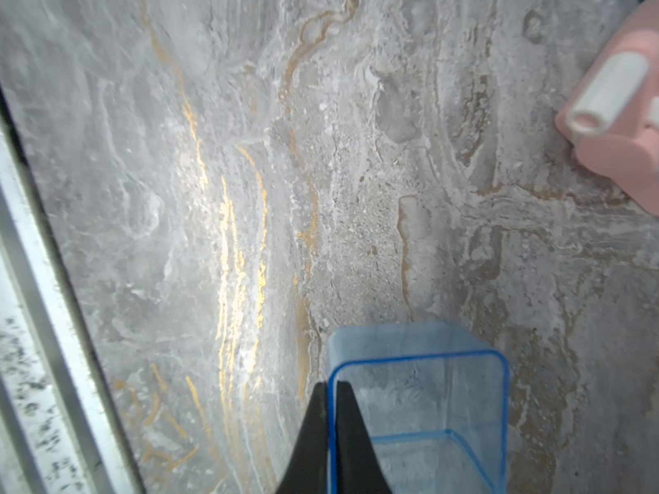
Question: Compute the depth of the desk at 336,171 in camera coordinates.
a: 23.1 centimetres
b: 40.3 centimetres
c: 7.5 centimetres
d: 13.2 centimetres
Answer: d

Question: depth from camera for the spot at pixel 653,245
a: 14.2 centimetres
b: 23.8 centimetres
Answer: a

Question: What depth does the camera see the spot at pixel 49,453 at?
a: 13.7 centimetres
b: 21.2 centimetres
Answer: a

Question: Estimate depth: the spot at pixel 481,136.
a: 27.2 centimetres
b: 13.3 centimetres
c: 19.0 centimetres
Answer: b

